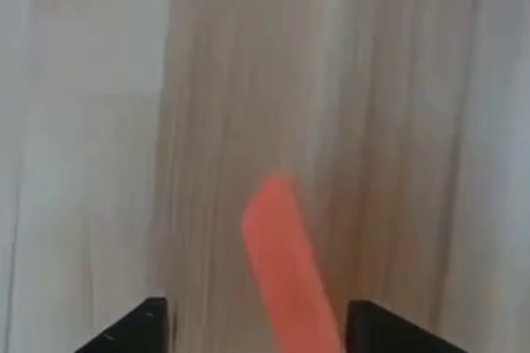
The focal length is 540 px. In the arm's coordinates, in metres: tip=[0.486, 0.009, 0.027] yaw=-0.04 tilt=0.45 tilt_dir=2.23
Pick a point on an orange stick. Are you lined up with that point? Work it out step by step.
Orange stick: pixel (290, 304)
Spot straight below the gripper: (284, 298)
Error right in the image ≈ 0.002 m
Error up in the image ≈ -0.001 m
Image right, in the arm's axes = (cos(yaw), sin(yaw)) = (cos(-0.04), sin(-0.04)) = (0.999, -0.040)
Image up, in the arm's axes = (-sin(yaw), cos(yaw)) = (0.040, 0.999)
Move = error right × image right + error up × image up = 0.002 × (0.999, -0.040) + (-0.001) × (0.040, 0.999) = (0.002, -0.001) m
Target = tip + move = (0.486, 0.009) + (0.002, -0.001) = (0.488, 0.008) m
Distance to move = √(0.002² + (-0.001)²) = 0.002 m
Lined up (within 0.02 m)? 0.002 < 0.02, so yes
